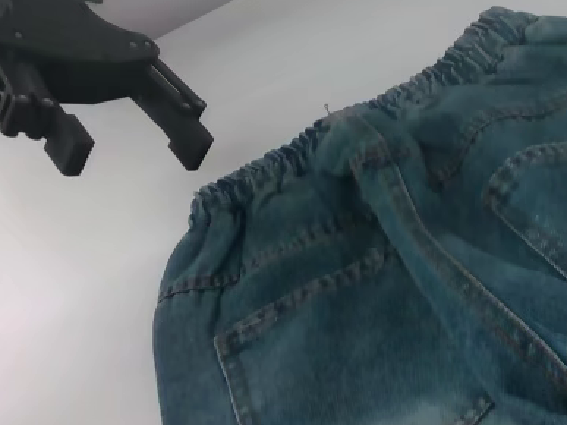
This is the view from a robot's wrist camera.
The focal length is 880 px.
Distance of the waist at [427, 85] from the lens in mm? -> 519 mm
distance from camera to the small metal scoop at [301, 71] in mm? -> No small metal scoop in this image
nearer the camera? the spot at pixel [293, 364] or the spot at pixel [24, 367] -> The spot at pixel [293, 364]
